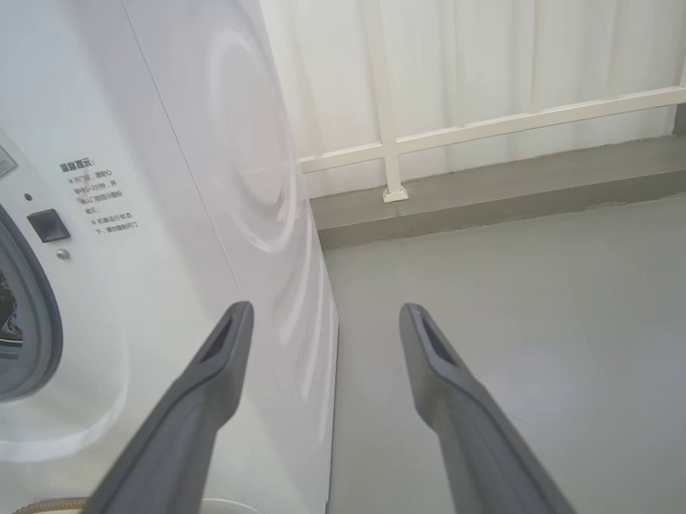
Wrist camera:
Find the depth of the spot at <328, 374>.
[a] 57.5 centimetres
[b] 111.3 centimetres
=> [a] 57.5 centimetres
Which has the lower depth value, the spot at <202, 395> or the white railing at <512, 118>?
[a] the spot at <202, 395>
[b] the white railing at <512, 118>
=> [a] the spot at <202, 395>
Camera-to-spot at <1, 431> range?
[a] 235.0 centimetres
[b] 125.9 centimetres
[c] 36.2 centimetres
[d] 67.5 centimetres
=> [c] 36.2 centimetres
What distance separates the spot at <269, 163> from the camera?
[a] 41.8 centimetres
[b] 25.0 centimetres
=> [a] 41.8 centimetres
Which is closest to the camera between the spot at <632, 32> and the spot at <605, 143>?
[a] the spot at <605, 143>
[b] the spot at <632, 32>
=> [b] the spot at <632, 32>
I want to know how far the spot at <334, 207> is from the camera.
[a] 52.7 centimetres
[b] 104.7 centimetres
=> [b] 104.7 centimetres
